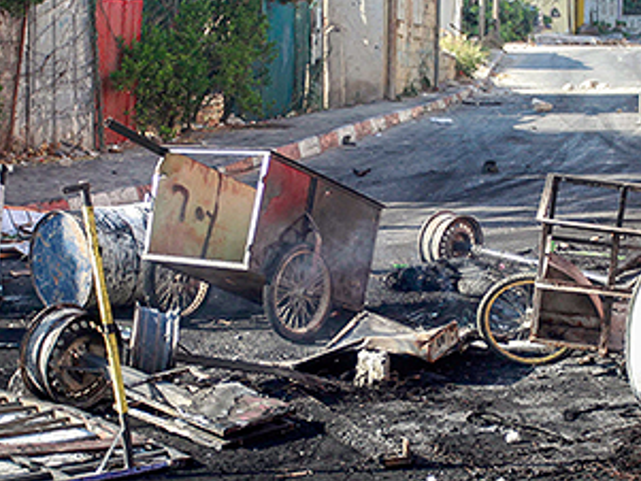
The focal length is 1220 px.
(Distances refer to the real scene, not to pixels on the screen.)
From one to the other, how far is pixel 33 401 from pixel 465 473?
2185 millimetres

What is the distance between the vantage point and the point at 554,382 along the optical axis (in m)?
6.42

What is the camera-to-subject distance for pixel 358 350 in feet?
21.4

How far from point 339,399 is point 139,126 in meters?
12.9

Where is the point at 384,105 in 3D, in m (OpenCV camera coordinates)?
(1.44, -3.04, 27.23)

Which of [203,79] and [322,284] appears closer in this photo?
[322,284]

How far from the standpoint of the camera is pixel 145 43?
58.0 feet

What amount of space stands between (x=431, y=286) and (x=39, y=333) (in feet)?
11.0

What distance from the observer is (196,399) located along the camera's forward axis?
226 inches

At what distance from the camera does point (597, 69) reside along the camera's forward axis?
38.8m

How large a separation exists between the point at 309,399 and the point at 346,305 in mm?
1711

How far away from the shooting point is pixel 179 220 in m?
7.40

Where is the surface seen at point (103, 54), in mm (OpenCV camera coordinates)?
(-3066, -2644, 17487)

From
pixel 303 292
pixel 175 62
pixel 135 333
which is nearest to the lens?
pixel 135 333

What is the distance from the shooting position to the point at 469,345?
684 cm

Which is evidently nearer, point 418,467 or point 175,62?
point 418,467

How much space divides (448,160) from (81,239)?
9591 millimetres

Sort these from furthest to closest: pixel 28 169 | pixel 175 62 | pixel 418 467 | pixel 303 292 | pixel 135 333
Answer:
pixel 175 62 → pixel 28 169 → pixel 303 292 → pixel 135 333 → pixel 418 467

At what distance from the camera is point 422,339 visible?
6395 mm

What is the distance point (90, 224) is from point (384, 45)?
24.3 m

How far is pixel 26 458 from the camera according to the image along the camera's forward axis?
516 cm

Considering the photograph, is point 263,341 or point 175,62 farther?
point 175,62

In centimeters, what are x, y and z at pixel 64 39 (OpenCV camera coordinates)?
(-335, -265, 1627)
